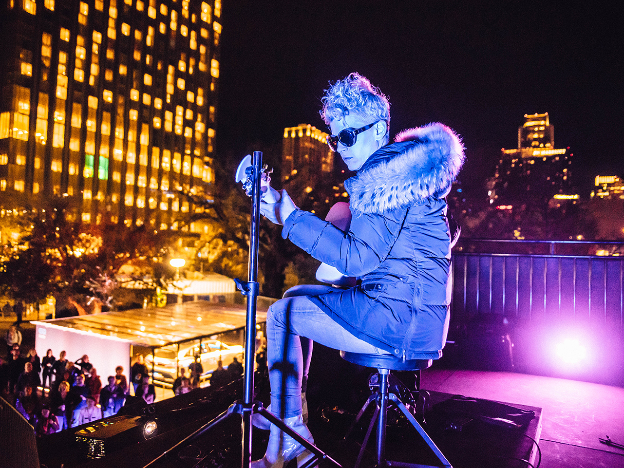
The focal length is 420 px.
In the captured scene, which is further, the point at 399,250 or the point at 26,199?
the point at 26,199

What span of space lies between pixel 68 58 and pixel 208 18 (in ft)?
89.0

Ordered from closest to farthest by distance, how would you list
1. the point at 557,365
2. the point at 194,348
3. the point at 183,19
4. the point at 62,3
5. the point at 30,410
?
1. the point at 557,365
2. the point at 30,410
3. the point at 194,348
4. the point at 62,3
5. the point at 183,19

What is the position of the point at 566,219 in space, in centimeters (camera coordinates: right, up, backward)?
(1369, 76, -2288)

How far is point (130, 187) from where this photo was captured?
6048 centimetres

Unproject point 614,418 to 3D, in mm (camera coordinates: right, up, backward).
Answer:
(2187, -1337, -3091)

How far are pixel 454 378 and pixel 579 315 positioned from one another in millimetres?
1754

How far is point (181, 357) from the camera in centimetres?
1711

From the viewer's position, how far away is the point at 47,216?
2035cm

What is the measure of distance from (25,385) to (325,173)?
15169 mm

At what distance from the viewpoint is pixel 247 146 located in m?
20.9

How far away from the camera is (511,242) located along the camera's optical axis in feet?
15.8

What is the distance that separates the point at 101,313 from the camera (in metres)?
15.9

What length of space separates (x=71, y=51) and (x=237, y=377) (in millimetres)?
62948

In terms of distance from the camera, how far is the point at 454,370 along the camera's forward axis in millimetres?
4495

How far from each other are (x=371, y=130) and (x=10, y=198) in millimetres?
28695

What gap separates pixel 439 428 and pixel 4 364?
997cm

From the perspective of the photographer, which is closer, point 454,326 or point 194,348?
point 454,326

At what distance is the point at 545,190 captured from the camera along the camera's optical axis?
22.7 metres

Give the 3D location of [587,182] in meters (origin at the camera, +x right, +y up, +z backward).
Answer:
(15.25, 2.84, -23.64)

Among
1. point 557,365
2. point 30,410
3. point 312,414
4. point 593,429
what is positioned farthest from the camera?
point 30,410

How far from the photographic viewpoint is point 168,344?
1157cm

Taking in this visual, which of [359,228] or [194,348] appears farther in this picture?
[194,348]
